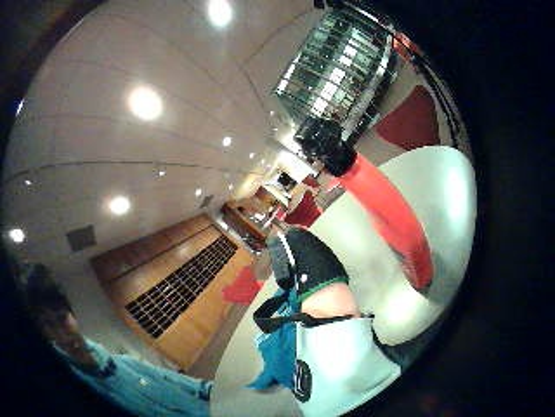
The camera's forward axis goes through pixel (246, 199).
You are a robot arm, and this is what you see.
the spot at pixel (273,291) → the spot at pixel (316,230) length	35.5 cm.
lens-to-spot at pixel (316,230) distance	60.3 cm.
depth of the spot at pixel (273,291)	53.2 cm.
